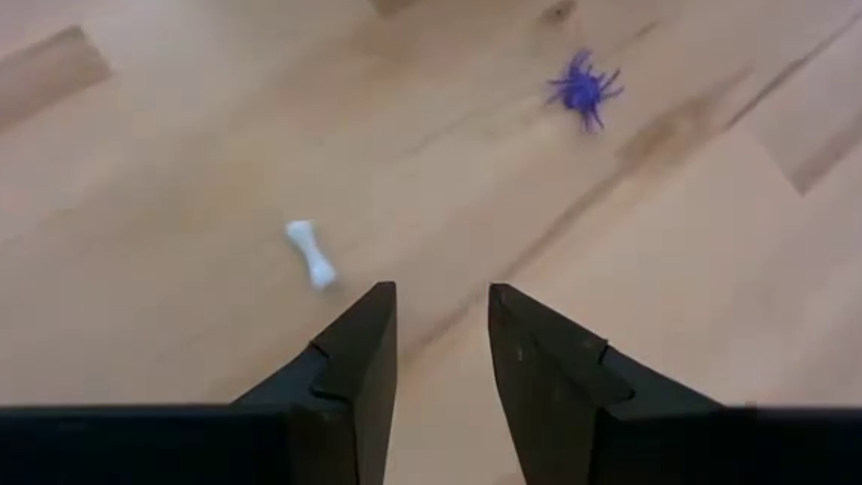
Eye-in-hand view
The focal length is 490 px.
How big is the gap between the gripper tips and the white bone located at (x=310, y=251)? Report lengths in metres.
roughly 0.077 metres
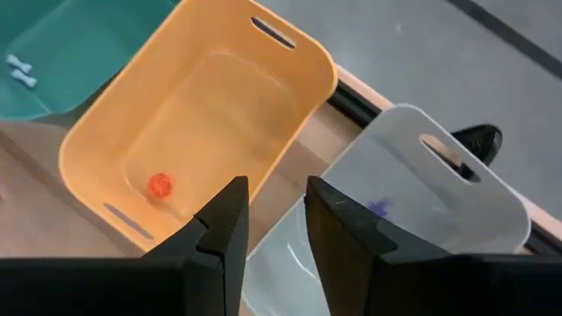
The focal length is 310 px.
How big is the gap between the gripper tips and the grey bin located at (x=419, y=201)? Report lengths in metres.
roughly 0.250 metres
